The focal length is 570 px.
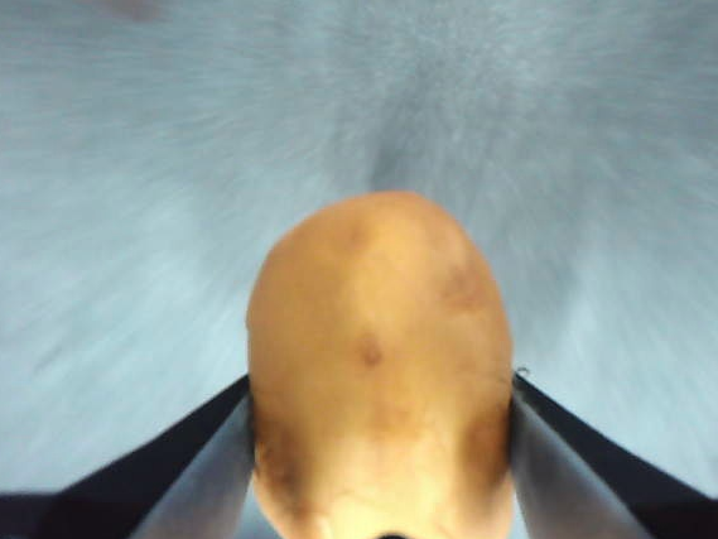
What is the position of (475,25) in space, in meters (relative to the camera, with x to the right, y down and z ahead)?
(0.036, -0.075, 0.175)

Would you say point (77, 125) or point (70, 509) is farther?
point (77, 125)

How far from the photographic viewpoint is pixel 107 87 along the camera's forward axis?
7.64 inches

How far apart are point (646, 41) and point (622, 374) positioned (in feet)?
0.348

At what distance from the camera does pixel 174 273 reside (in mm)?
203

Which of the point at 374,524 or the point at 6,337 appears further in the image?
the point at 6,337

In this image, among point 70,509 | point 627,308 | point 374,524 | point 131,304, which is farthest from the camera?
point 131,304

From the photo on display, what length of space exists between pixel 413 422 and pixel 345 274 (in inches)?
1.12

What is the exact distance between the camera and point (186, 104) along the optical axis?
0.192m

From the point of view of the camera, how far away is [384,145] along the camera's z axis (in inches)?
7.32

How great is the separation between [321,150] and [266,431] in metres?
0.106

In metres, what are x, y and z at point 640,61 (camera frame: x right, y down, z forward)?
(0.085, -0.063, 0.171)

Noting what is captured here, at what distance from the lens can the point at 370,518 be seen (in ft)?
0.312

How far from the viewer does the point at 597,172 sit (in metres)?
0.178

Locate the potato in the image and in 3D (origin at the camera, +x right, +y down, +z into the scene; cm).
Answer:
(381, 383), at (0.4, 1.9, 9.7)

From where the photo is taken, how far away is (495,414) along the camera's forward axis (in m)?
0.108

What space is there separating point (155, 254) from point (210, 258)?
19mm

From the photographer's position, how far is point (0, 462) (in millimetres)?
226
